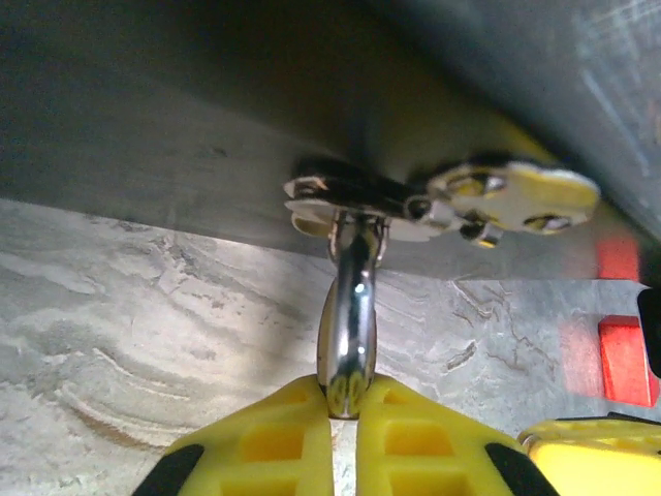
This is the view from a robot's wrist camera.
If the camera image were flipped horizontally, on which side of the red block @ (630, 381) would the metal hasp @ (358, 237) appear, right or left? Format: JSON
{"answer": "right"}
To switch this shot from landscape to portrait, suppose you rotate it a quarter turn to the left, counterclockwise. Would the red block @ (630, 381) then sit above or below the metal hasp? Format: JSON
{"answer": "above"}
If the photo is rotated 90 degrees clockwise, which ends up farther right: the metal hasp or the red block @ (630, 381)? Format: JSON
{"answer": "the metal hasp"}
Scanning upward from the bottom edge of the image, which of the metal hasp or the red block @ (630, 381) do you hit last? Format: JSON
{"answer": "the metal hasp"}
